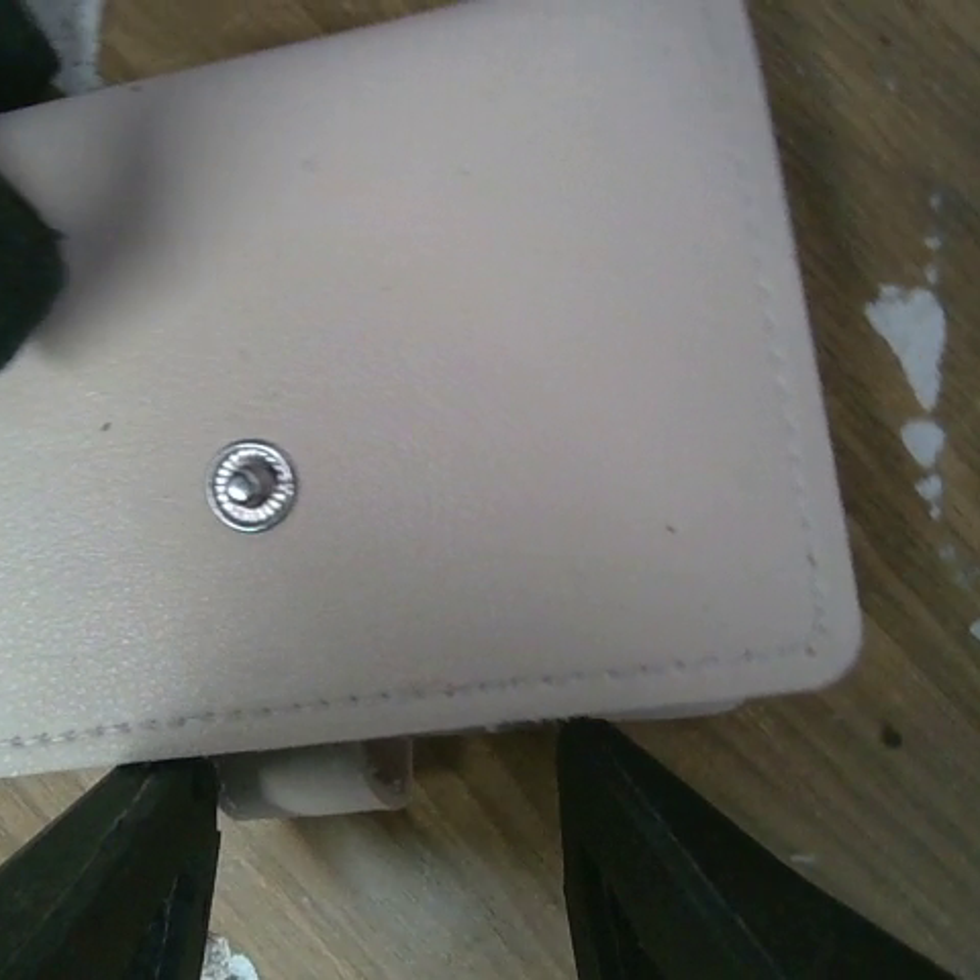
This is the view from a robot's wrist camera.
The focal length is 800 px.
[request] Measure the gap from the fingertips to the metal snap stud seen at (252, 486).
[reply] 41mm
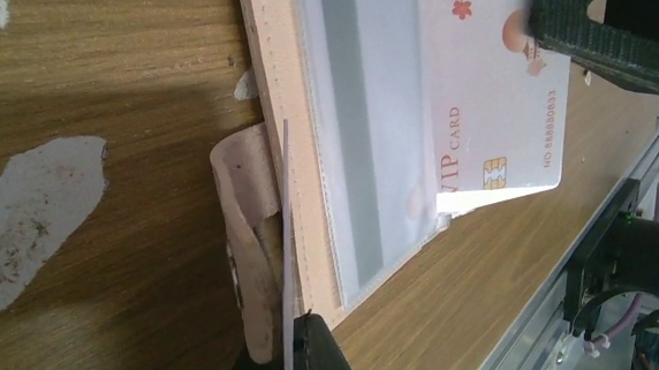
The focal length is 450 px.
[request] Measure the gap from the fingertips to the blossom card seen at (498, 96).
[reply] 102mm
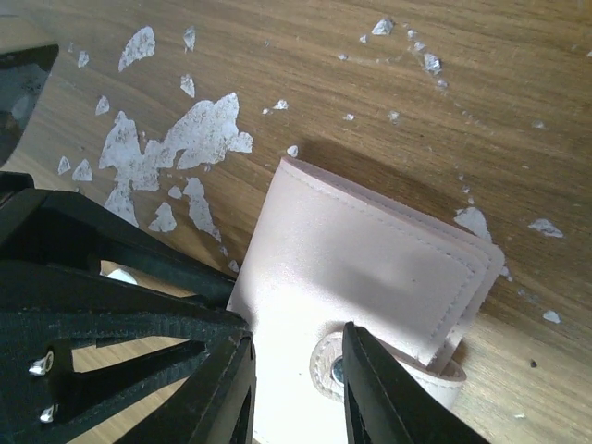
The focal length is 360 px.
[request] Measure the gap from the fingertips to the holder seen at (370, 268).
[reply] 33mm
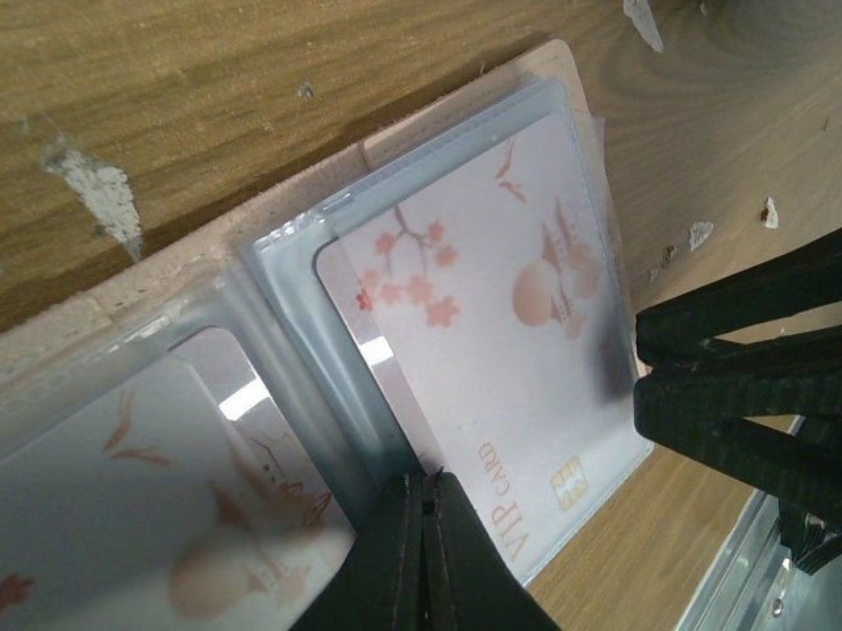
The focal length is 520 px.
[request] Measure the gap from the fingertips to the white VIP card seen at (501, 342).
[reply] 34mm
